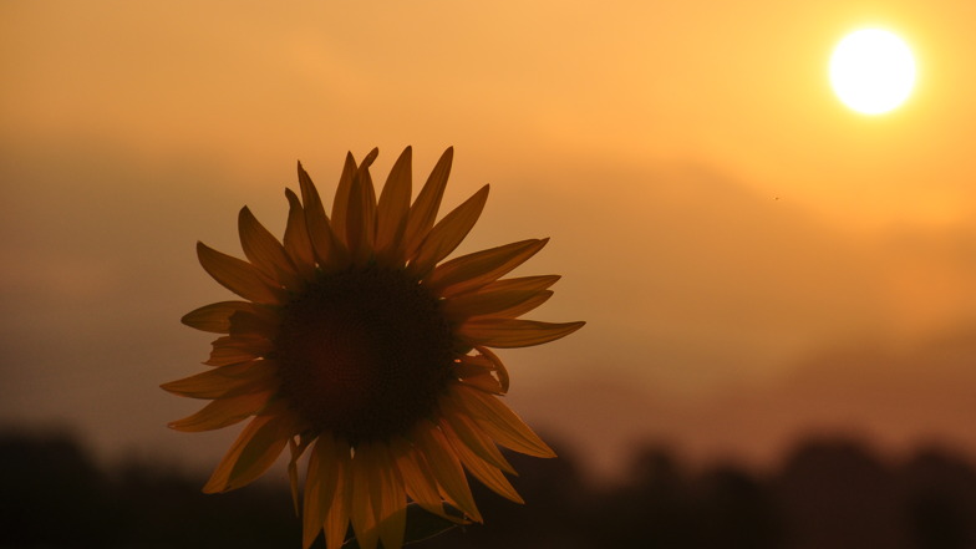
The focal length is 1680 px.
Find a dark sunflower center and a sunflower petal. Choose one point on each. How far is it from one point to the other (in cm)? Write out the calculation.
Dark sunflower center: pixel (364, 354), depth ≈ 81.9 cm
Sunflower petal: pixel (514, 331), depth ≈ 81.9 cm
Difference in the image plane ≈ 7.4 cm
Depth difference = 81.9 − 81.9 = 0.0 cm
Distance = √(difference in the image plane² + depth difference²) = √(7.4² + 0.0²) = 7.4 cm
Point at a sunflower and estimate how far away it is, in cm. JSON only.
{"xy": [370, 355], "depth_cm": 81.8}
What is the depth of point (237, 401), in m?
0.79
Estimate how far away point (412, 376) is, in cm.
81.8
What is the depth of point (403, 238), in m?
0.81
